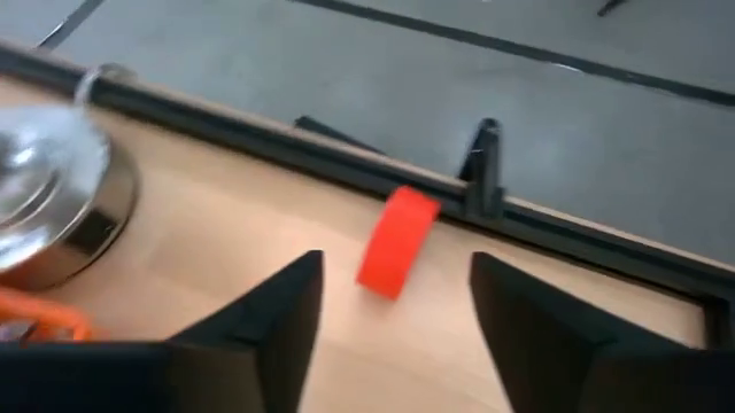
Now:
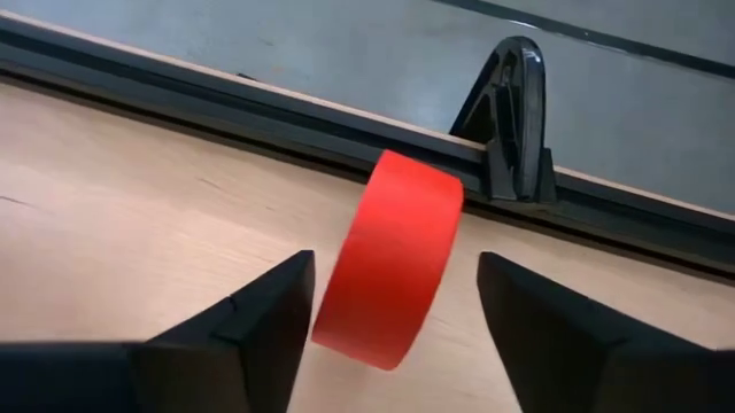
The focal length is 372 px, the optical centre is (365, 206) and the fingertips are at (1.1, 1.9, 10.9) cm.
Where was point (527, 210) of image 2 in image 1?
[486, 224]
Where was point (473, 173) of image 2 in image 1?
[457, 200]
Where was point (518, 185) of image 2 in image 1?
[482, 209]
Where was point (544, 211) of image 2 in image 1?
[496, 225]
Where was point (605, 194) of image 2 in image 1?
[536, 216]
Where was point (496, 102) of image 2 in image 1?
[476, 158]
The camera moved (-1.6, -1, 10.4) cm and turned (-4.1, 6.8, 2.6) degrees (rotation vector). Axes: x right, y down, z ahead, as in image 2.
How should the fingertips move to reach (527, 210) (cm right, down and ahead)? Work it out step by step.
Match in image 1: (486, 224)
Lens distortion: small
Without the rotation = (486, 224) rotated by (4.1, -6.8, -2.6) degrees = (439, 193)
Disparity in x = 439 - 527 = -88 px
Pixels from centre = 439 - 365 = 74 px
Depth = (focal length * move right - pixels from centre * move ahead) / disparity = (372 * (-1.6) - 74 * 10.4) / (-88) = (-595.2 - 769.6) / (-88) = -1364.8 / (-88) = 15.5 cm
Right of the camera = (x - centre x) * depth / focal length = (527 - 365) * 15.5 / 372 = 6.8 cm
Down from the camera = (y - centre y) * depth / focal length = (210 - 206) * 15.5 / 372 = 0.2 cm
Offset = (right, down, depth) - fingertips = (6.8, 0.2, 15.5) - (1.1, 1.9, 10.9) = (5.7, -1.7, 4.6) cm
Between the fingers? no
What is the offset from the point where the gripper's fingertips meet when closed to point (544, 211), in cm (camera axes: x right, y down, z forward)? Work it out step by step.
Match in image 1: (496, 225)
Lens distortion: small
Without the rotation = (496, 225) rotated by (4.1, -6.8, -2.6) degrees = (448, 193)
Disparity in x = 448 - 544 = -96 px
Pixels from centre = 448 - 365 = 83 px
Depth = (focal length * move right - pixels from centre * move ahead) / disparity = (372 * (-1.6) - 83 * 10.4) / (-96) = (-595.2 - 863.2) / (-96) = -1458.4 / (-96) = 15.2 cm
Right of the camera = (x - centre x) * depth / focal length = (544 - 365) * 15.2 / 372 = 7.3 cm
Down from the camera = (y - centre y) * depth / focal length = (211 - 206) * 15.2 / 372 = 0.2 cm
Offset = (right, down, depth) - fingertips = (7.3, 0.2, 15.2) - (1.1, 1.9, 10.9) = (6.2, -1.7, 4.3) cm
Between the fingers? no
